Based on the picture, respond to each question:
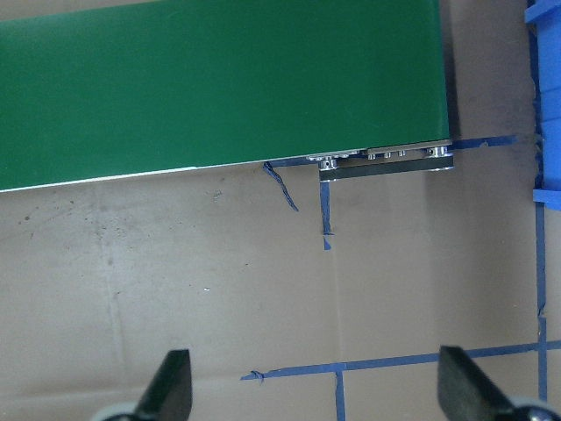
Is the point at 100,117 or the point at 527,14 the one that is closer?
the point at 100,117

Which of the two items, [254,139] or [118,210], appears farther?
[118,210]

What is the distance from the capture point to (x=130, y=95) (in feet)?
1.206

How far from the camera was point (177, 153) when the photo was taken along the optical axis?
0.372 m

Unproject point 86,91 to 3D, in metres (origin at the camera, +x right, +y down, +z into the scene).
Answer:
(-0.177, -0.107, 0.367)

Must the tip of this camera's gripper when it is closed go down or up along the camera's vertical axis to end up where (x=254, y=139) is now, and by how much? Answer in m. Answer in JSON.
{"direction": "up", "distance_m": 0.123}

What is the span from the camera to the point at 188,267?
0.456 m

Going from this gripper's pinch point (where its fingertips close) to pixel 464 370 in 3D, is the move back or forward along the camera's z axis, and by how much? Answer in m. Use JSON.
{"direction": "back", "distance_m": 0.035}

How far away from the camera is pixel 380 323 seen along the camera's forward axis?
0.464 meters

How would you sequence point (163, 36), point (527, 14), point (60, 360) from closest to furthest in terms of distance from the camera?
point (163, 36), point (527, 14), point (60, 360)

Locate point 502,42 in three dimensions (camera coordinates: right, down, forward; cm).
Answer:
(23.5, -17.9, 43.4)

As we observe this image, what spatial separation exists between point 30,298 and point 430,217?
45.8 centimetres

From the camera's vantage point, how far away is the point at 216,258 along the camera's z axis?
1.493ft

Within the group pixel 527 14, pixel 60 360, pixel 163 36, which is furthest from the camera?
pixel 60 360

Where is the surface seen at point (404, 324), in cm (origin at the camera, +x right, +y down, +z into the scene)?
(13.9, 13.0, 46.5)

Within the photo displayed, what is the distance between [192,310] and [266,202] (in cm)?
14.8

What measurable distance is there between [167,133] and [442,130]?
24.9cm

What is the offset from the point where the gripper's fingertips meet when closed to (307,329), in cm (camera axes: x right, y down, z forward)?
(1.7, 7.8, 30.4)

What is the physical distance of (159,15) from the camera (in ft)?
1.184

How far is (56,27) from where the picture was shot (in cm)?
36.1

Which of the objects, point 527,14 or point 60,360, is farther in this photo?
point 60,360

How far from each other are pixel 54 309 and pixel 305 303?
0.928 ft

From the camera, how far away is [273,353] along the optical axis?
0.466 meters

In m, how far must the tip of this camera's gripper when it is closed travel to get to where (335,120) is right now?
0.255

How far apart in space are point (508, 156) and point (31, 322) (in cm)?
56.4

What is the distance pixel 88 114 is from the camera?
369 mm

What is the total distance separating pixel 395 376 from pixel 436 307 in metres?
0.094
